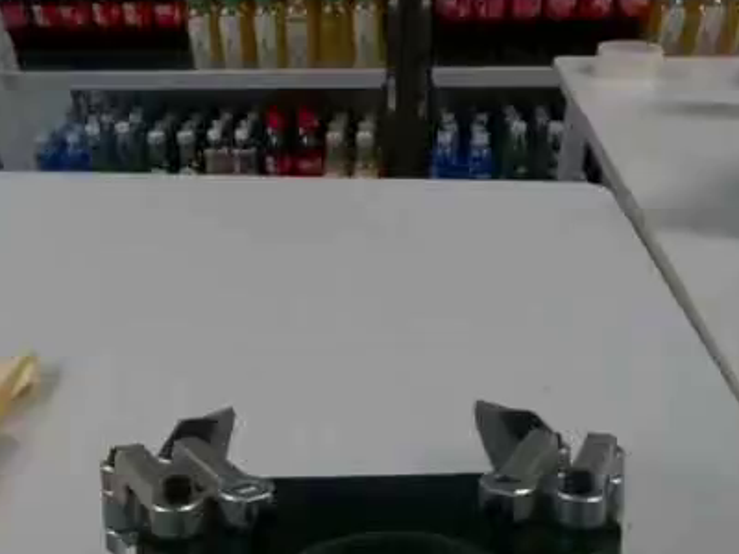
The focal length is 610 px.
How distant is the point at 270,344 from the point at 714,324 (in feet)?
1.035

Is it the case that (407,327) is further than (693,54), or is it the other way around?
(693,54)

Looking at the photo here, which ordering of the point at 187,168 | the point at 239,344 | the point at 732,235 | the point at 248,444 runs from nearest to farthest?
the point at 248,444 < the point at 239,344 < the point at 732,235 < the point at 187,168

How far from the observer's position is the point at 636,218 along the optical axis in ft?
1.979

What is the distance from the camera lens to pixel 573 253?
52.7 centimetres

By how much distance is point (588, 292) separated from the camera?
476mm

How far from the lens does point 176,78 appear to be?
1.339m

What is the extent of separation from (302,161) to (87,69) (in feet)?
1.694

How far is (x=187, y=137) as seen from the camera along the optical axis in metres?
1.439

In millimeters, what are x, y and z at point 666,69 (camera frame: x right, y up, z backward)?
(500, 350, -1061)

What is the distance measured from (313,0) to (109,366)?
3.622 feet

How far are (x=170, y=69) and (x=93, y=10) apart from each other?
0.669ft

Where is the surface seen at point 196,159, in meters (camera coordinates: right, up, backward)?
(-0.415, 0.279, -1.456)

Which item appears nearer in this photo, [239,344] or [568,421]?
[568,421]

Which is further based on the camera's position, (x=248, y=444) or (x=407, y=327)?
(x=407, y=327)

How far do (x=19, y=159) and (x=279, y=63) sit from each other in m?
0.690

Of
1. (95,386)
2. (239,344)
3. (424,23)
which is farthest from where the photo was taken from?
(424,23)

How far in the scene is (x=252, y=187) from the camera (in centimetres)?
64.5

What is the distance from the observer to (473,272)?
1.650 ft

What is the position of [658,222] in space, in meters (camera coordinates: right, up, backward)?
(0.267, 0.050, -0.579)

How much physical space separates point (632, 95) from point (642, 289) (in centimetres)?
56.9

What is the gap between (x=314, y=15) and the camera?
4.276ft

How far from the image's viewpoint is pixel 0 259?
1.714 feet
